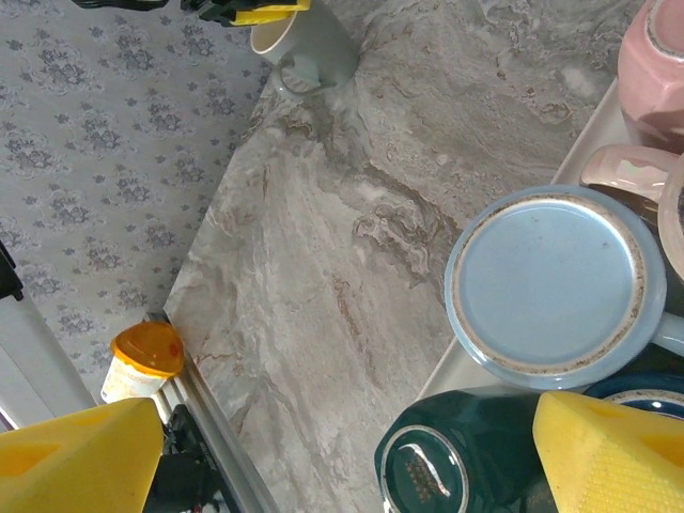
- Say how far the spot at (90, 129) is from the dark green mug @ (449, 459). Give it in millimetres.
- 587 millimeters
- The light blue mug @ (550, 283): more than 110 millimeters from the lens or not? Yes or no?
- Yes
- Which sits further from the lens, the spot at (28, 283) or the dark green mug @ (449, 459)?
- The spot at (28, 283)
- Could you tell me how far apart the spot at (28, 283) and the light blue mug @ (550, 283) really are, in millimetres?
- 664 millimeters
- Give the depth of the pink mug @ (652, 64) relative to the camera. Give it in millimetres.
- 170 millimeters
- The pink mug @ (652, 64) is how far from the spot at (59, 450), in millimetres?
- 230 millimeters
- Give me the range from the camera to the spot at (641, 137). Give it in millimetres.
- 204 millimeters
- Does the camera see the spot at (259, 241) from a shorter distance than the spot at (59, 450)? Yes or no?
- No
